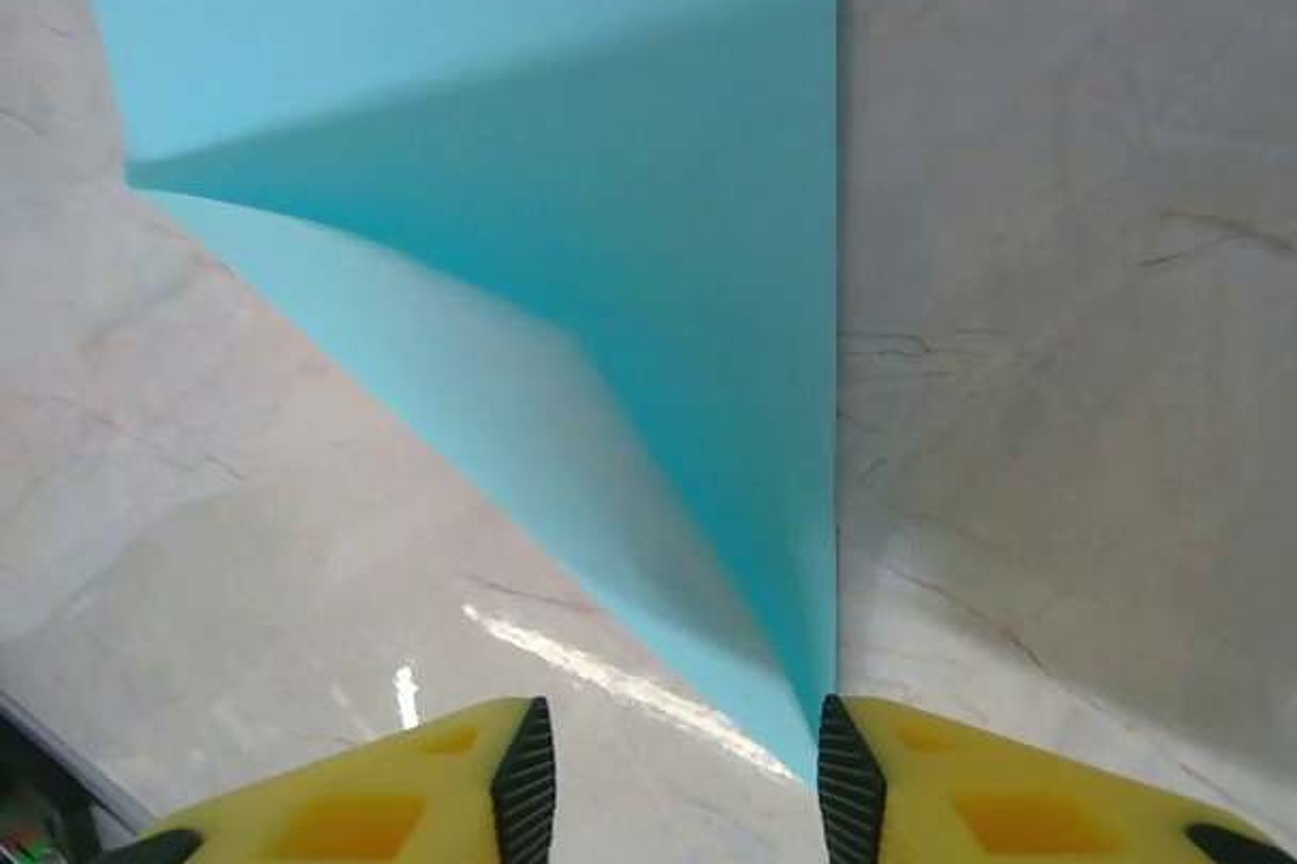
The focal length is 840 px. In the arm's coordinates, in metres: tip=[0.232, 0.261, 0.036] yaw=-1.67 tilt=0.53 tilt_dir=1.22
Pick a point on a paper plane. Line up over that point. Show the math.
Paper plane: at (641, 274)
Spot straight below the gripper: (787, 614)
Gap right in the image: about -0.021 m
Gap up in the image: about 0.045 m
Image right, in the arm's axes = (cos(yaw), sin(yaw)) = (cos(-1.67), sin(-1.67)) = (-0.099, -0.995)
Image up, in the arm's axes = (-sin(yaw), cos(yaw)) = (0.995, -0.099)
Move = gap right * image right + gap up * image up = -0.021 * (-0.099, -0.995) + 0.045 * (0.995, -0.099) = (0.047, 0.016) m
Target = tip + move = (0.232, 0.261) + (0.047, 0.016) = (0.279, 0.277) m
Length of the move = sqrt(0.047^2 + 0.016^2) = 0.050 m
Lined up before the move (within 0.02 m)? 0.050 >= 0.02, so no
